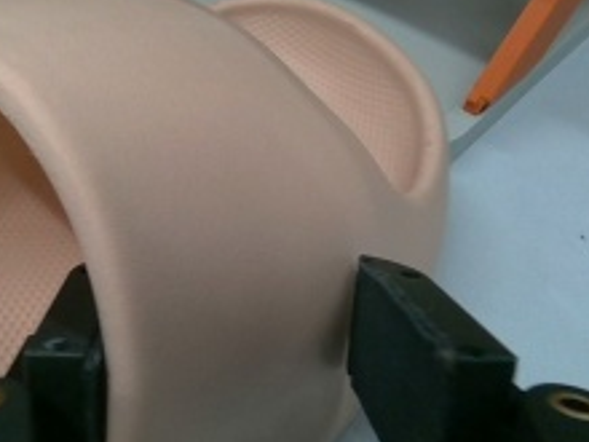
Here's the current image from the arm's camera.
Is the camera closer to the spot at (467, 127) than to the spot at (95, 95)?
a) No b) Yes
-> a
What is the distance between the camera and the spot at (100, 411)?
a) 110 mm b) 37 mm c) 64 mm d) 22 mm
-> c
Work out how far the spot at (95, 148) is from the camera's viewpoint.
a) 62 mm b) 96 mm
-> a
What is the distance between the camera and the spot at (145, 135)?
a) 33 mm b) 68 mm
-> b
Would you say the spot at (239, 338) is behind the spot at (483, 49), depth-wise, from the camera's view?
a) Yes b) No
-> b
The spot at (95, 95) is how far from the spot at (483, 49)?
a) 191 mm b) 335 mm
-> a
